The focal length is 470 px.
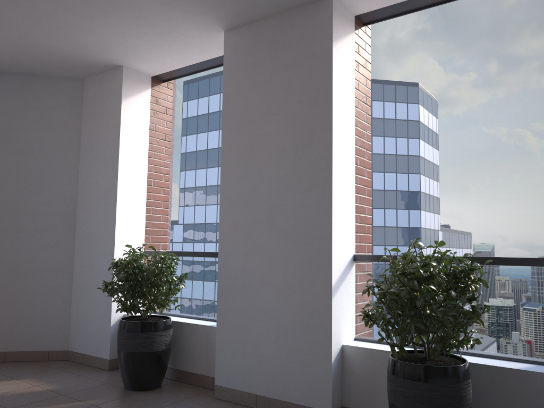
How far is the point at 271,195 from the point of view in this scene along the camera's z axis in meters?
3.44

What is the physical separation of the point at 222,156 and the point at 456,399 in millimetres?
2342

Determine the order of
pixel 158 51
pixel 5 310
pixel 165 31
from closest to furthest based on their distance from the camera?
pixel 165 31
pixel 158 51
pixel 5 310

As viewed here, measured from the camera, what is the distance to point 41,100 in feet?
16.0

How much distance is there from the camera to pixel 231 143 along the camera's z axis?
370 cm

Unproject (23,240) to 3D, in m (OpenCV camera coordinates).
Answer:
(-2.50, 0.37, 4.73)

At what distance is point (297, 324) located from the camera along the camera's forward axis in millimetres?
3211

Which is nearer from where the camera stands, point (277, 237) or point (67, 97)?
point (277, 237)

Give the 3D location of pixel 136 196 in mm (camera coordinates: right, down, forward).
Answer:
(-1340, -76, 4670)

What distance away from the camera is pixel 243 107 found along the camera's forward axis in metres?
3.67

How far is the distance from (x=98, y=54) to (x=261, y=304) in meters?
2.78

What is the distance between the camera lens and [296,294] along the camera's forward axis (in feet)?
10.6

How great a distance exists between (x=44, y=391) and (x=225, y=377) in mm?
1436

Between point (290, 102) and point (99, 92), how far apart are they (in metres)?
2.38

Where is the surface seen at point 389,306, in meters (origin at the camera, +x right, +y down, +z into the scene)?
(0.68, 0.59, 2.71)

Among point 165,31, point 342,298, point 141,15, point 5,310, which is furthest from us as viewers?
point 5,310

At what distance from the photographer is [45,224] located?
4.78m

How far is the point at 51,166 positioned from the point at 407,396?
4.06m

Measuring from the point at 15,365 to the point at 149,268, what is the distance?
1.90 meters

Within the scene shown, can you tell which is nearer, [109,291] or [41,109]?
[109,291]

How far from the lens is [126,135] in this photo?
4.60 metres

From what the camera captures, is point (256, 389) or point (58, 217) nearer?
point (256, 389)

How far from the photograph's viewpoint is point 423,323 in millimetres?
2487
